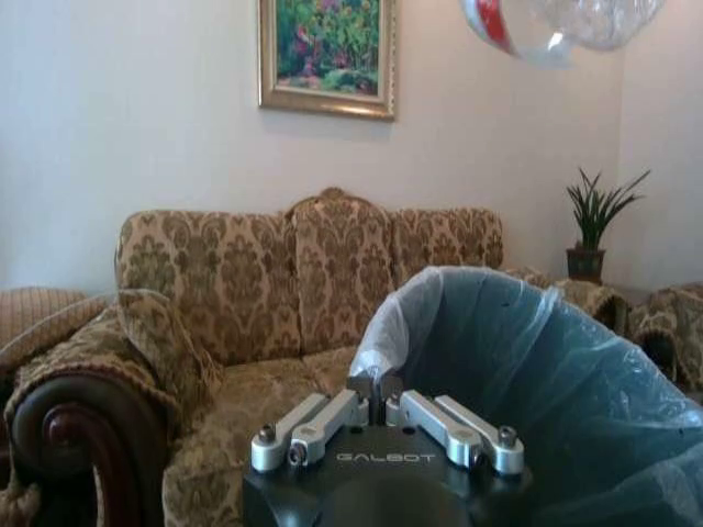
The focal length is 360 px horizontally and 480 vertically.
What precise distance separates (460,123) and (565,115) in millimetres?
1043

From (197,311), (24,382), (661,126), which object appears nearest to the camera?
(24,382)

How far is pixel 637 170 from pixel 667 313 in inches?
82.55

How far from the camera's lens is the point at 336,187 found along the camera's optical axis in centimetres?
205.0

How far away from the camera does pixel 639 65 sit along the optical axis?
2963 millimetres

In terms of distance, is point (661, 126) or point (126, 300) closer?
point (126, 300)

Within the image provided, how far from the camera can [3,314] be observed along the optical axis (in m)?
1.19

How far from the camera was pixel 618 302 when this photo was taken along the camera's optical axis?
1.62 m

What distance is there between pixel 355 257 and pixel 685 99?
284.3 cm

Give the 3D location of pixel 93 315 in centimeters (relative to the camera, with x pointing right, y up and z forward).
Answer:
(-97.8, -14.0, 132.1)

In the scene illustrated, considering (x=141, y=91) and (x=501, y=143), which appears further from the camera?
(x=501, y=143)

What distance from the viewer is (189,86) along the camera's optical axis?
1758mm

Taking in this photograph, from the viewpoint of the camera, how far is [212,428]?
1072 millimetres

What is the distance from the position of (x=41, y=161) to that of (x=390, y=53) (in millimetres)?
1797

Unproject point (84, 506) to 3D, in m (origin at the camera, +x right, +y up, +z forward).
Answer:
(-0.730, -0.487, 0.950)

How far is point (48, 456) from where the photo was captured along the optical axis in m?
0.88

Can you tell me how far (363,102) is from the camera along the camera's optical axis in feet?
6.92

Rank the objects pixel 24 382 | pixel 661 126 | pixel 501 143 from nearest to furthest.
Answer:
pixel 24 382
pixel 501 143
pixel 661 126

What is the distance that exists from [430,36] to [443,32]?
0.343ft

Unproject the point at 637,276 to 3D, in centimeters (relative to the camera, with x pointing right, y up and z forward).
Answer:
(251.2, -6.9, 312.9)

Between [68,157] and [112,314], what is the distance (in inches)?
30.93

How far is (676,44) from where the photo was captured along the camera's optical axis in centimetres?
273.4

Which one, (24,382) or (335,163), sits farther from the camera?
(335,163)
